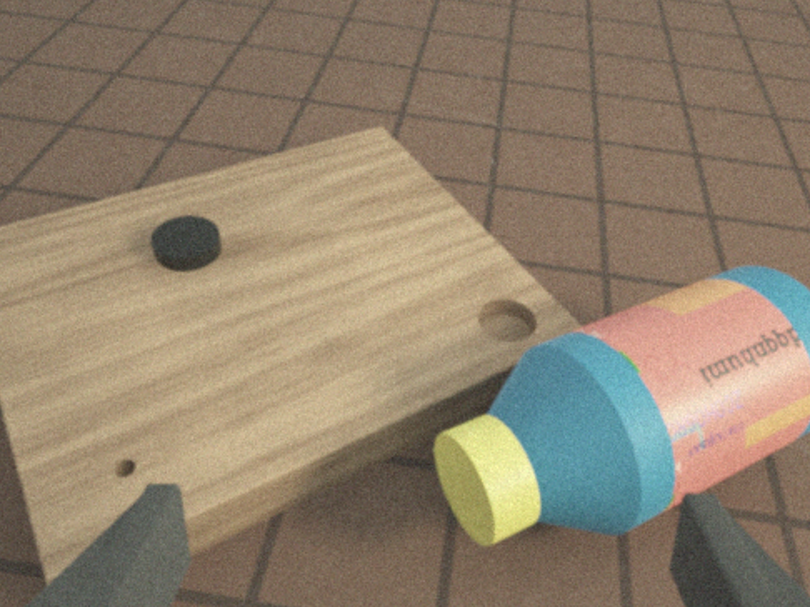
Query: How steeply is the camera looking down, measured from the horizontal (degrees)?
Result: Roughly 46°
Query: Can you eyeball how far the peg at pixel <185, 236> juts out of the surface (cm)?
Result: Roughly 0.6 cm
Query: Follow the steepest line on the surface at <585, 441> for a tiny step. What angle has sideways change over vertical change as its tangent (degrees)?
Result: Roughly 48°
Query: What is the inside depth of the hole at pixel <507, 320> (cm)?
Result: Roughly 0.7 cm
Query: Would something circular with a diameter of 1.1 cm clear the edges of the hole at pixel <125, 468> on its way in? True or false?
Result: False
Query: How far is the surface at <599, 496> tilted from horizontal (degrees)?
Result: Roughly 72°
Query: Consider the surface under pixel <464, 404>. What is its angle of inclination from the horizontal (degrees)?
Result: Roughly 90°
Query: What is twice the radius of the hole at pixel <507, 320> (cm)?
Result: Roughly 2.0 cm
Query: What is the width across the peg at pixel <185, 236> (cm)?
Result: Roughly 2.3 cm
